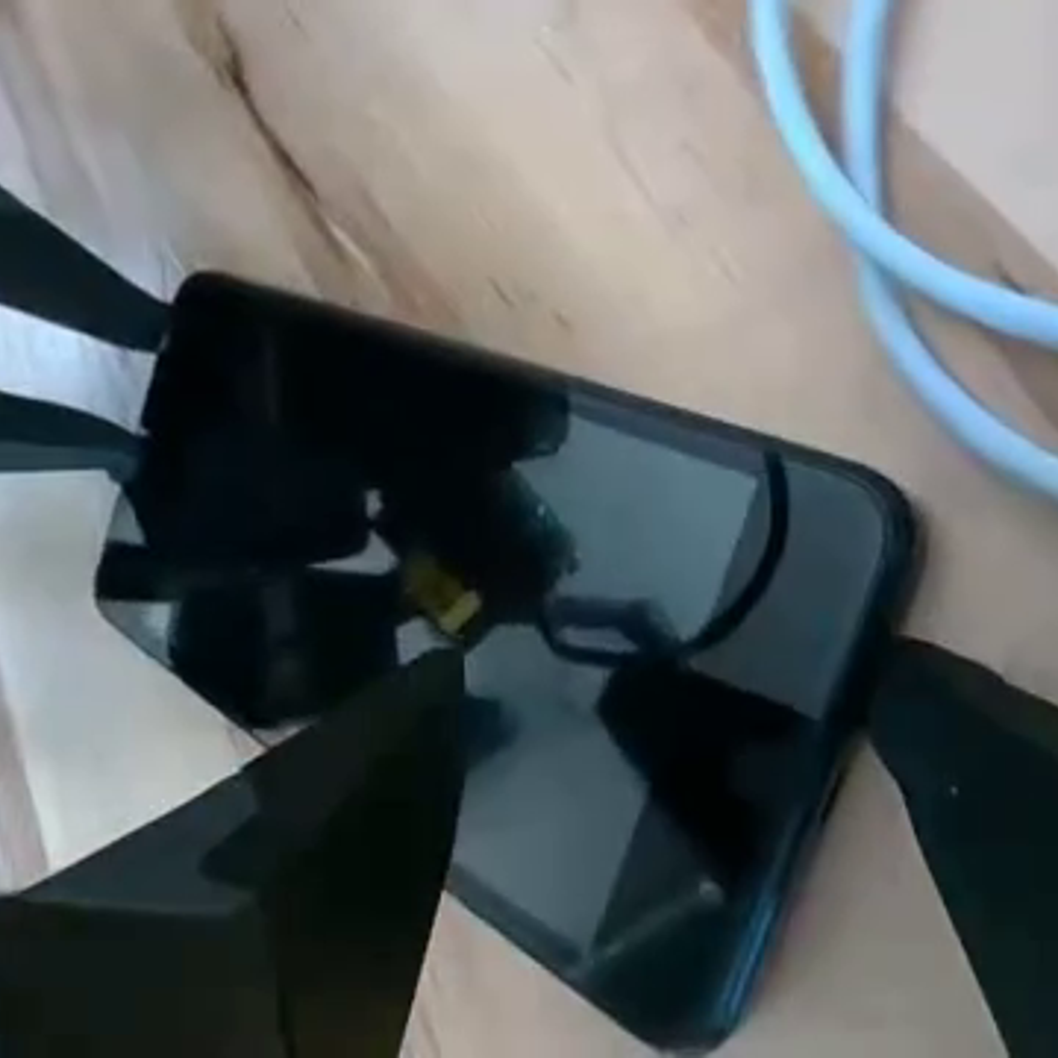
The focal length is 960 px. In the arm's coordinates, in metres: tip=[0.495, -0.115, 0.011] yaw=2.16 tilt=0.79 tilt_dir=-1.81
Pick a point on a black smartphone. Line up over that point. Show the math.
Black smartphone: pixel (407, 498)
Where the gripper would land: (703, 694)
Error right in the image ≈ -0.046 m
Error up in the image ≈ 0.030 m
Image right, in the arm's axes = (cos(yaw), sin(yaw)) = (cos(2.16), sin(2.16)) = (-0.556, 0.831)
Image up, in the arm's axes = (-sin(yaw), cos(yaw)) = (-0.831, -0.556)
Move = error right × image right + error up × image up = -0.046 × (-0.556, 0.831) + 0.030 × (-0.831, -0.556) = (0.001, -0.055) m
New position = tip + move = (0.495, -0.115) + (0.001, -0.055) = (0.496, -0.170) m
Length of the move = √(0.001² + (-0.055)²) = 0.055 m
Lined up to begin with (within 0.02 m)? 0.055 ≥ 0.02, so no
